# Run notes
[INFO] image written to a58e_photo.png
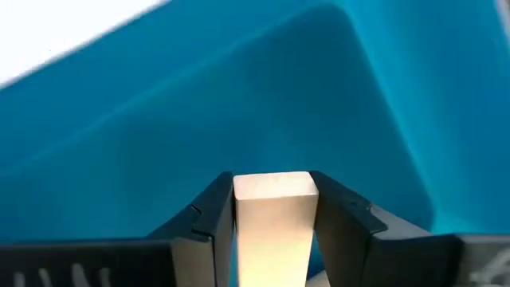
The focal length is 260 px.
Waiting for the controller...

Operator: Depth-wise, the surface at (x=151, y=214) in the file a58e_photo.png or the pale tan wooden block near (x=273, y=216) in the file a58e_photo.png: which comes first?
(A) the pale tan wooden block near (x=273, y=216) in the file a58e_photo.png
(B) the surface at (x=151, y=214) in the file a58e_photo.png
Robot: (A) the pale tan wooden block near (x=273, y=216) in the file a58e_photo.png
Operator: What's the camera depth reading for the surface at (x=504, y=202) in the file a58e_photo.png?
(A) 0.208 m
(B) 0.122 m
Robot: (B) 0.122 m
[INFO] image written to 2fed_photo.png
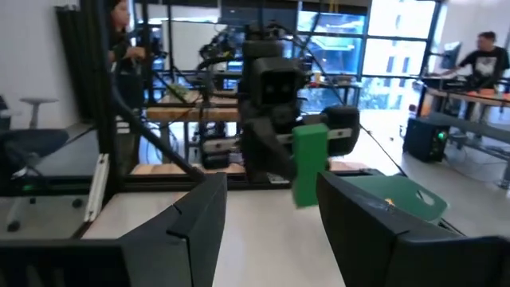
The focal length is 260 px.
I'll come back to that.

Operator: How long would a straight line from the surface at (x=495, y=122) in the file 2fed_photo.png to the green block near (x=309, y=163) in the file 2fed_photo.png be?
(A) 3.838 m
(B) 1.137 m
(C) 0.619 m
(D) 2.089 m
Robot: (A) 3.838 m
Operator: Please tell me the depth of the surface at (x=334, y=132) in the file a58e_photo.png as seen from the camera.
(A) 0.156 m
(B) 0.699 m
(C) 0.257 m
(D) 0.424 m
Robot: (A) 0.156 m
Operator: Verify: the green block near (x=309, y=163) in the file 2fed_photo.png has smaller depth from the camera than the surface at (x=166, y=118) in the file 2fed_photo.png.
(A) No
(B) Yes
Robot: (B) Yes
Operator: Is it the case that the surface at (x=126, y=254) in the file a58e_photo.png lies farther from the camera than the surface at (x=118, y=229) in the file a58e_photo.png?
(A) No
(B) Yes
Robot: (A) No
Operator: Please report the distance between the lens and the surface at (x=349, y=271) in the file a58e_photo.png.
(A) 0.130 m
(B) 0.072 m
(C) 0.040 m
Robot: (B) 0.072 m
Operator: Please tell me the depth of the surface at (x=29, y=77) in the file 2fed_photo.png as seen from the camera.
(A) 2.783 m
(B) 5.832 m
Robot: (A) 2.783 m
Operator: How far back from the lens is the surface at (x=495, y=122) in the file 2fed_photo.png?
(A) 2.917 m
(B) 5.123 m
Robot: (A) 2.917 m
